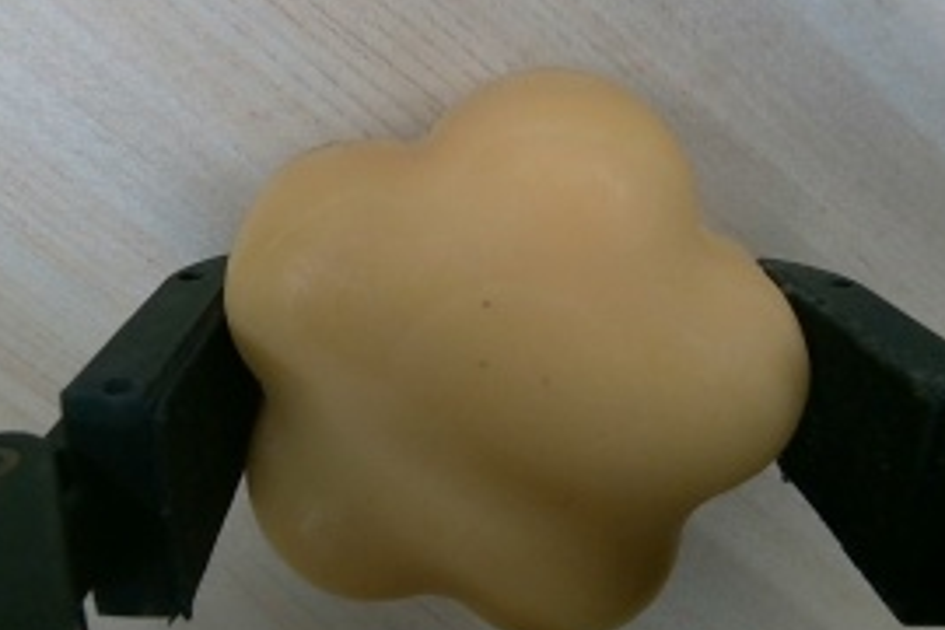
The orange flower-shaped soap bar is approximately 5.9 cm in width.
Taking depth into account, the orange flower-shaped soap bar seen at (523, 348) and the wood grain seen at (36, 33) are 8.4 cm apart.
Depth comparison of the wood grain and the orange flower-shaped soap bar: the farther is the wood grain.
